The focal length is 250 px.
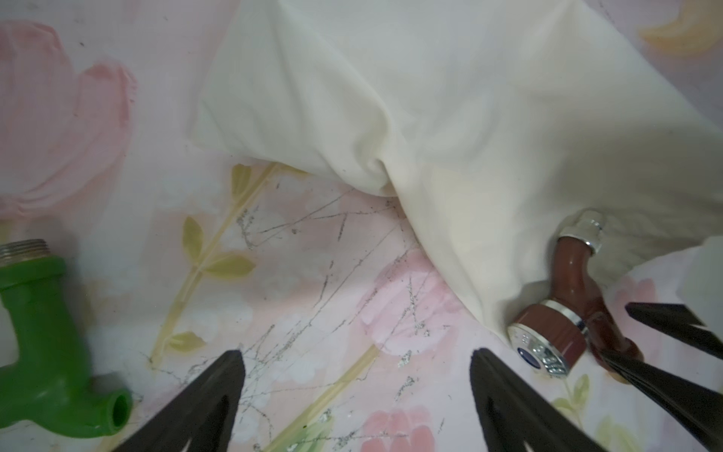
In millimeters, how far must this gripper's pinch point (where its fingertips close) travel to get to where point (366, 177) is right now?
76

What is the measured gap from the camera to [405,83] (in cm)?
12.1

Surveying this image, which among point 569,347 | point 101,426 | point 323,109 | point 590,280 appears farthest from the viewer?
point 590,280

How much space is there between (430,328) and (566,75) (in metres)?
0.166

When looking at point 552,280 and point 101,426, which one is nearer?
point 101,426

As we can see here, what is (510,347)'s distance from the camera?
19.1 centimetres

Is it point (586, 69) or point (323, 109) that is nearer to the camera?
point (323, 109)

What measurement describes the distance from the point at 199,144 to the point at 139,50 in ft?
0.215

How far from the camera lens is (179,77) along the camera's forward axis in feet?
0.532

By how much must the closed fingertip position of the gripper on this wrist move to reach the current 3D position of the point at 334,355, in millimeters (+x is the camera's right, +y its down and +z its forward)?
(-15, 35, 75)

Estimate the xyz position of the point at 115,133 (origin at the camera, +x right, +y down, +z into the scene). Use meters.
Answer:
(-0.148, -0.050, 0.155)

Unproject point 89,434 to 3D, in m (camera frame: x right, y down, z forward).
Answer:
(-0.141, 0.106, 0.133)

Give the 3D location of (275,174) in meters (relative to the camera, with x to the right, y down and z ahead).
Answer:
(-0.054, -0.028, 0.169)

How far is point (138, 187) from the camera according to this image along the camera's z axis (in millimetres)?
156

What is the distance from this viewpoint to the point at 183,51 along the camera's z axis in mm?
163

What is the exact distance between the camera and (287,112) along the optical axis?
4.64 inches

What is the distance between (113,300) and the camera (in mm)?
152

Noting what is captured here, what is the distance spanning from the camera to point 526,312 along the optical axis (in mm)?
174

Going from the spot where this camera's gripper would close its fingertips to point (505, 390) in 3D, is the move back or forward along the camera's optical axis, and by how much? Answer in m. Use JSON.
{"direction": "back", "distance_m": 0.021}

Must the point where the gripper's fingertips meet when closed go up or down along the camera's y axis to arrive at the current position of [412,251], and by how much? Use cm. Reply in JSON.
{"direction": "up", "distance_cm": 3.0}

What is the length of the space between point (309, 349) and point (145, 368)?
0.098m

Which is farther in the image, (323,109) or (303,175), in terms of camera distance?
(303,175)

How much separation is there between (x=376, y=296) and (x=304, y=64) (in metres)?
0.136

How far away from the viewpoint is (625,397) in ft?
0.676

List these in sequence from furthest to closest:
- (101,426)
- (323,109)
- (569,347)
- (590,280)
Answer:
(590,280), (569,347), (101,426), (323,109)

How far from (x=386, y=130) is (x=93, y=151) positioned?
17.8cm

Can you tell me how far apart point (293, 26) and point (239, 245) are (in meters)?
0.119
